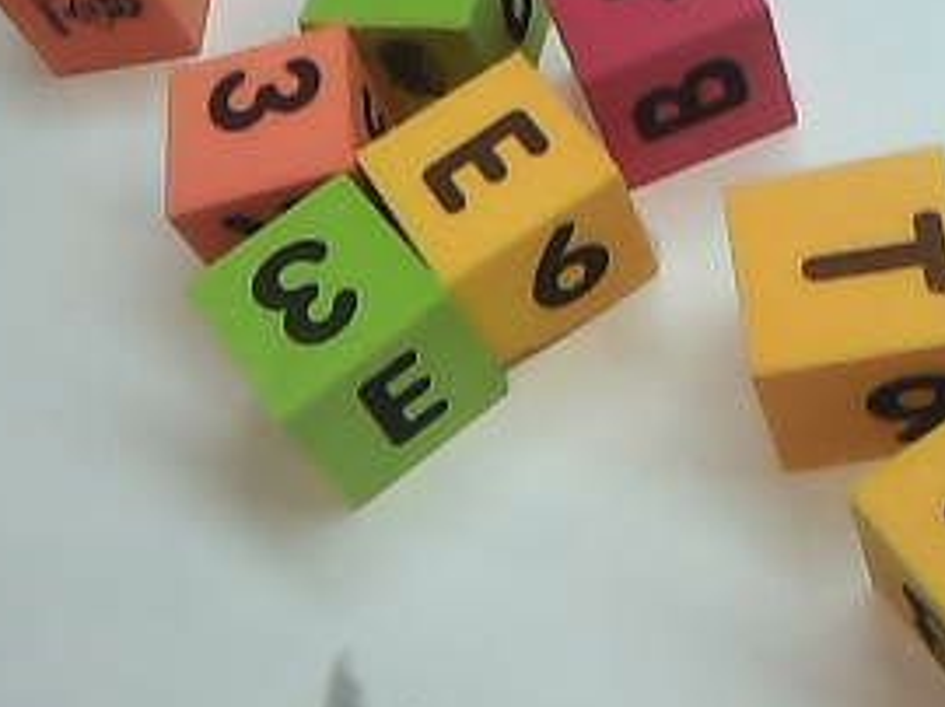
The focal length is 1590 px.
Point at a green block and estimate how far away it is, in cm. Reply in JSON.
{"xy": [358, 351], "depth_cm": 36.5}
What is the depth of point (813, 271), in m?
0.345
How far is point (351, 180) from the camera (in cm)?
39.8
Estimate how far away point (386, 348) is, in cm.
36.7
